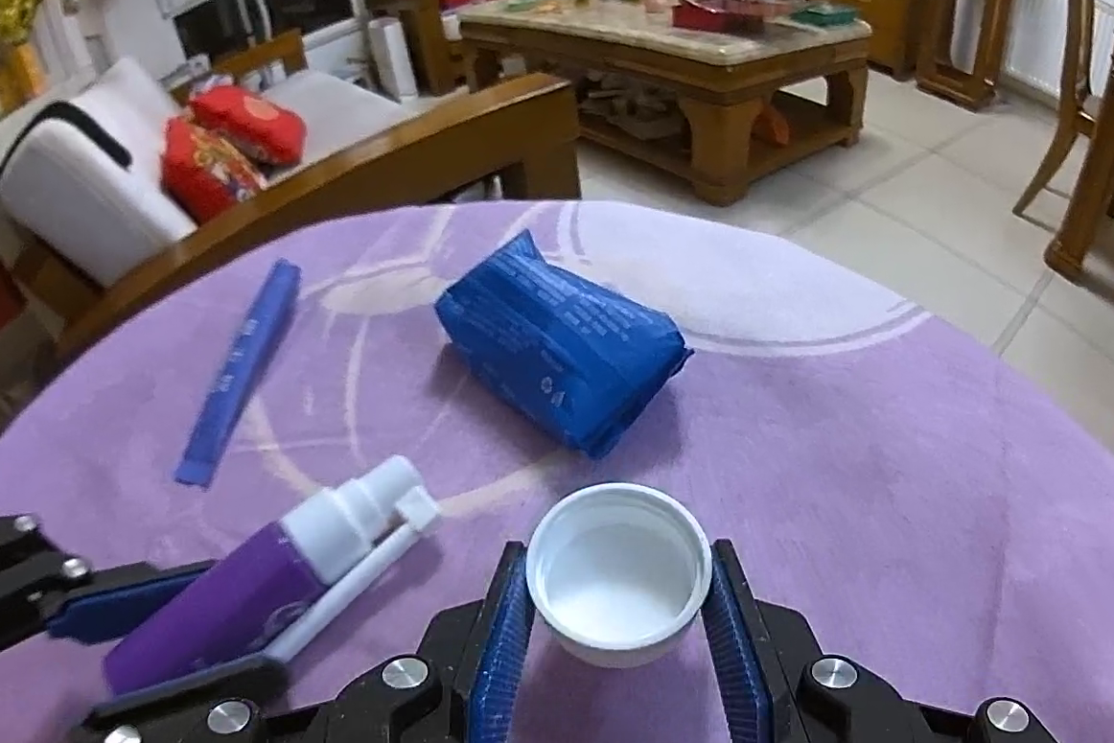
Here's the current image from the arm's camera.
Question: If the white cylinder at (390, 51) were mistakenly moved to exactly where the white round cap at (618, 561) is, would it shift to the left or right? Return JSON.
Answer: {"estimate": "right"}

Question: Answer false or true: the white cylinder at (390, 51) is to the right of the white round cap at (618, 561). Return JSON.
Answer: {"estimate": "false"}

